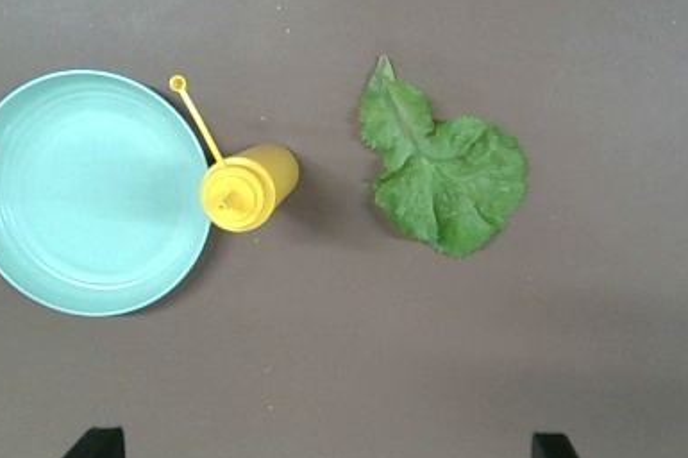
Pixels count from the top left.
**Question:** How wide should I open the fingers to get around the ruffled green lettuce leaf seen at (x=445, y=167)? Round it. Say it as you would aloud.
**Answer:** ten centimetres

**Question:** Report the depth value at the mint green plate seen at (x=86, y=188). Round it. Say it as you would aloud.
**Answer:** fifty-seven centimetres

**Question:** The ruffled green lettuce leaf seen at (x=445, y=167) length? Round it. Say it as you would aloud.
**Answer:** fifteen centimetres

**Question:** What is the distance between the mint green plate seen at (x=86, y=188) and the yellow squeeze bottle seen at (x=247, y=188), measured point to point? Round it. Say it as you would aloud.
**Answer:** twenty-two centimetres

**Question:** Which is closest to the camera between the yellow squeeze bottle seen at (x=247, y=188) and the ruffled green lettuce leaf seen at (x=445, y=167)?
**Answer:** the yellow squeeze bottle

